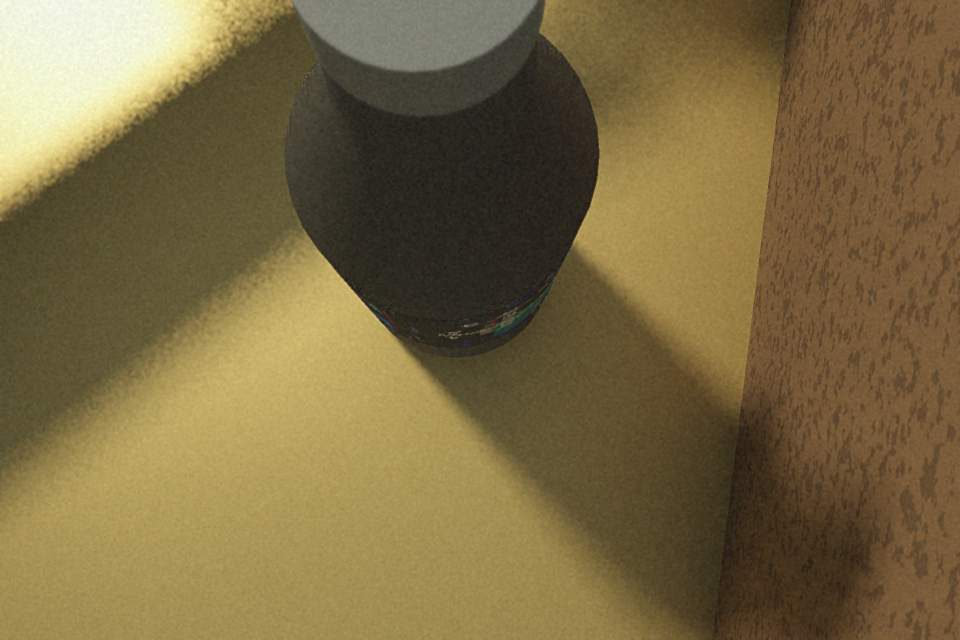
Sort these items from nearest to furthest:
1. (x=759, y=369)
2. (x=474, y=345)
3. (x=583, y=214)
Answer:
1. (x=583, y=214)
2. (x=474, y=345)
3. (x=759, y=369)

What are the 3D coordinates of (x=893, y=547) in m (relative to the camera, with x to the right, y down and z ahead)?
(0.077, 0.042, 0.208)

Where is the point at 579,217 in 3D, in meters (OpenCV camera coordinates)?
(0.019, -0.019, 0.209)

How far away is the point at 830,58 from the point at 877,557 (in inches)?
5.73

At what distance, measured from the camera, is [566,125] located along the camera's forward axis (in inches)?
7.51

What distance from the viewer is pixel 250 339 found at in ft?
1.141

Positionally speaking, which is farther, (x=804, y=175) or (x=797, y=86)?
(x=797, y=86)

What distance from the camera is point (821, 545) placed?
24.9 cm

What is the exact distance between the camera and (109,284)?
34.9 cm

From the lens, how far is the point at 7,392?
0.346m

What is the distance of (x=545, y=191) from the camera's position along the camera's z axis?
19.0 cm

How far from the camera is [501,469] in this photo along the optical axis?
344mm

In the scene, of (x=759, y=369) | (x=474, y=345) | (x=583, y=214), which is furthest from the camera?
(x=759, y=369)

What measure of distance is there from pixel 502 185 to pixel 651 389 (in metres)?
0.181

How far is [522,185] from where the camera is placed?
182mm

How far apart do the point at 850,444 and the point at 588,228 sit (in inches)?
5.22

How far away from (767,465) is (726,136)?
0.360 feet

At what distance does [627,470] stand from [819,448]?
91mm

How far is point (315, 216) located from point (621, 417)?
16.8 cm

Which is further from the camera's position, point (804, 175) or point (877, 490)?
point (804, 175)

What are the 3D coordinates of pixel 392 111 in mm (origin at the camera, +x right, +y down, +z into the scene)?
(-11, -25, 135)

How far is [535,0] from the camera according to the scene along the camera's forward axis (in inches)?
4.72
